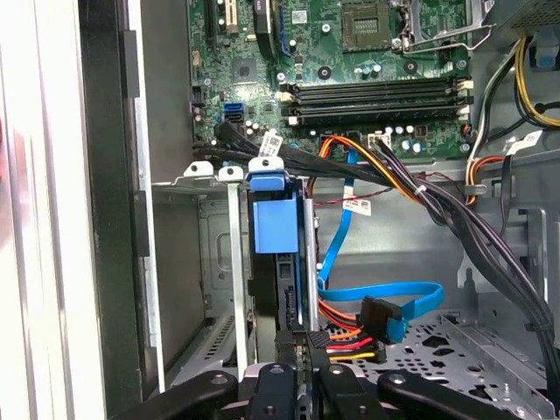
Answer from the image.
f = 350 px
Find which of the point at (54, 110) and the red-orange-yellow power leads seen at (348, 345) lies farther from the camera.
The point at (54, 110)
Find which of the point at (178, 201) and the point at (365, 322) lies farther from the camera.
The point at (178, 201)
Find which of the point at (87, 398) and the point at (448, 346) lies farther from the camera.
The point at (87, 398)
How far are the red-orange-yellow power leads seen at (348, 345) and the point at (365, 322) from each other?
Approx. 0.021 metres
